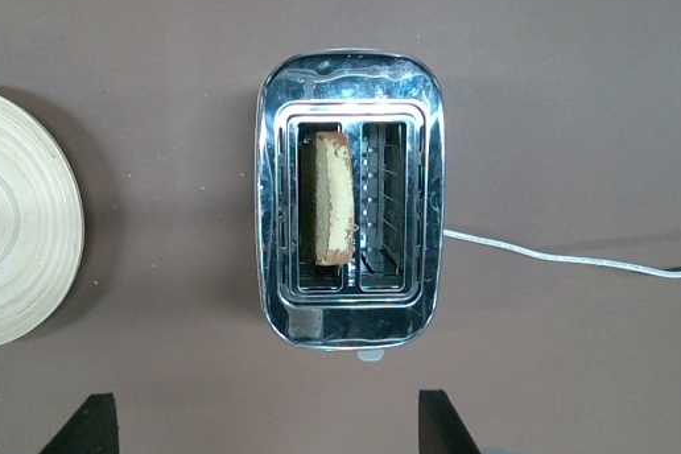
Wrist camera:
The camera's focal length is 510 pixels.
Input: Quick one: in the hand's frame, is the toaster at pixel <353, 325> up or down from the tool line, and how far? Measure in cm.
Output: down by 6.3 cm
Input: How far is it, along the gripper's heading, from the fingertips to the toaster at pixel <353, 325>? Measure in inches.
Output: 10.1 in
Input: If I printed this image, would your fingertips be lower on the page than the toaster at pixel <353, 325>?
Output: yes
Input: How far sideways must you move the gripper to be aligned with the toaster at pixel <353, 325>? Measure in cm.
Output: right by 5.5 cm
